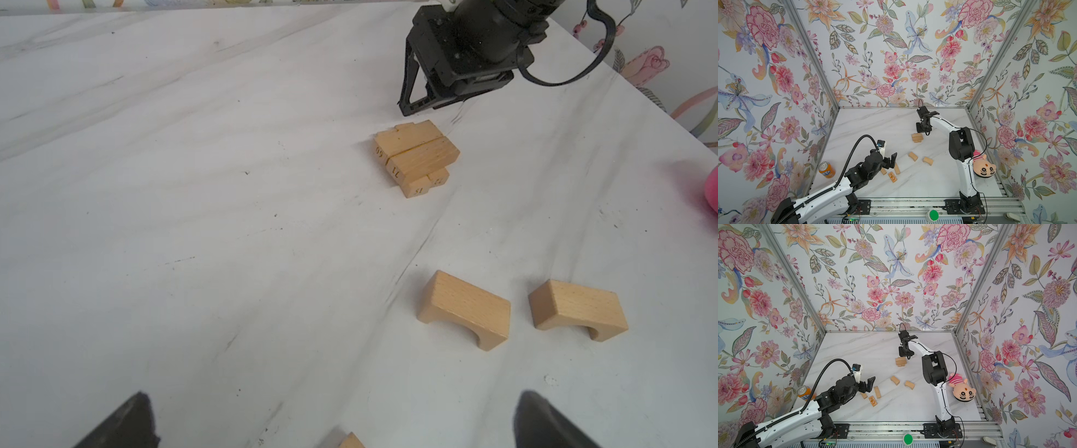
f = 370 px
camera-nearest of point (216, 306) and point (454, 235) = point (216, 306)
point (561, 145) camera range (inches) = 18.4
point (22, 424) z distance from camera (inches) = 8.1
point (626, 365) distance from lens (inches) = 12.5
proximity winner point (683, 385) vs point (568, 438) = point (568, 438)
point (568, 438)–point (626, 365) distance (inches) = 11.9
